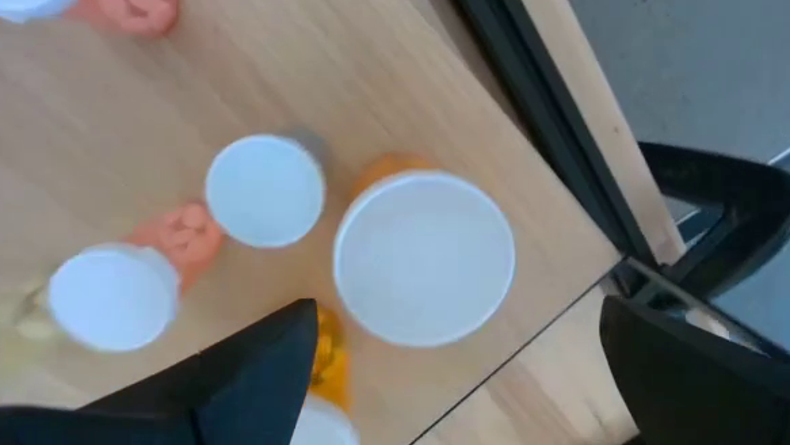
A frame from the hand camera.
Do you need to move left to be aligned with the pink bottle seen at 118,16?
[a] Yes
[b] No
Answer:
[a] Yes
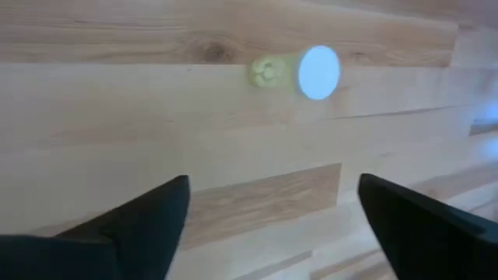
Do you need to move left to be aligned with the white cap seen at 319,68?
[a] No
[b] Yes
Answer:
[a] No
